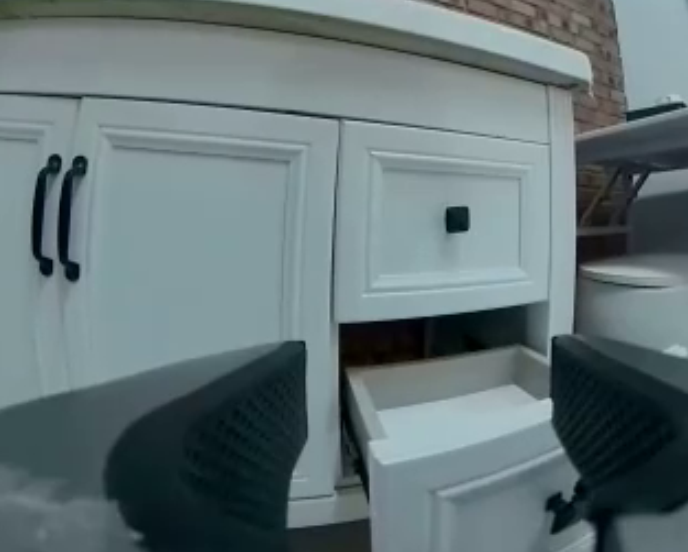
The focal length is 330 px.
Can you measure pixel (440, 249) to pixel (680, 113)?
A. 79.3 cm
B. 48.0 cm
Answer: B.
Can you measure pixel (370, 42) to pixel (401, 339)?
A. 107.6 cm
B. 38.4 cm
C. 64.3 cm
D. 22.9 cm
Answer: C.
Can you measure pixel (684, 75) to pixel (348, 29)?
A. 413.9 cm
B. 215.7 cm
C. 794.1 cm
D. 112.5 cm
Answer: D.
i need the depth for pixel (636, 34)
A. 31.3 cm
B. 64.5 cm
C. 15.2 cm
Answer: B.
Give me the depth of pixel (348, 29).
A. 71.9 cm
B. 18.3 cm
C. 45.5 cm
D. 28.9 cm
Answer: D.
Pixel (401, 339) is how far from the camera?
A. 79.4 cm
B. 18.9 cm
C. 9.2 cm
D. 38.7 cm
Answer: A.
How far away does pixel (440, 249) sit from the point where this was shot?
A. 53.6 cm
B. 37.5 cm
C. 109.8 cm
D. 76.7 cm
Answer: B.
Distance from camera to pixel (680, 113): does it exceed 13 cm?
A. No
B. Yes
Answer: B.
